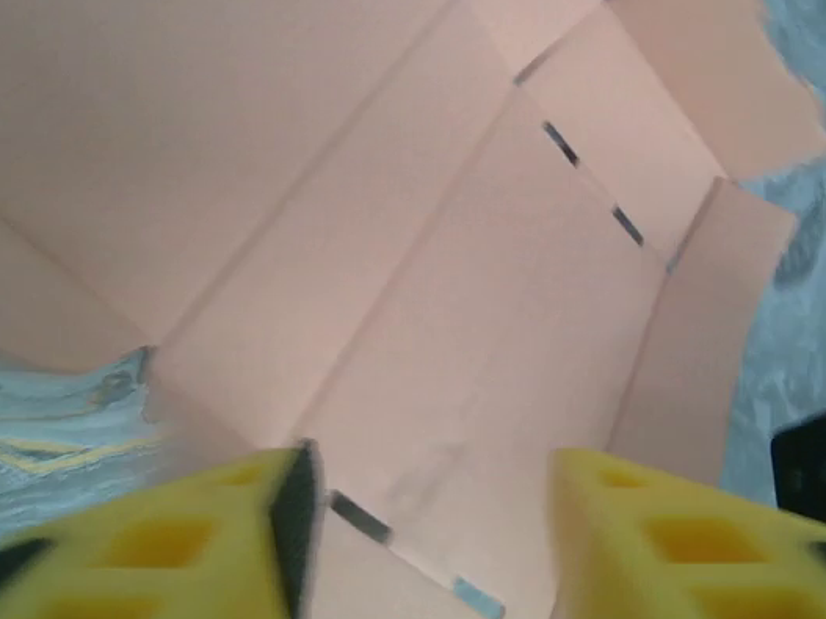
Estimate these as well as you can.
Is the gripper more to the left than the creased sheet at pixel (381, 187) is?
[A] No [B] Yes
[A] No

How far away along the pointing direction is the creased sheet at pixel (381, 187) from the gripper fingertips?
[A] 56 mm [B] 103 mm
[B] 103 mm

As the gripper's camera sees it, which way, up or down, to aim at the creased sheet at pixel (381, 187)?
[A] down [B] up
[B] up

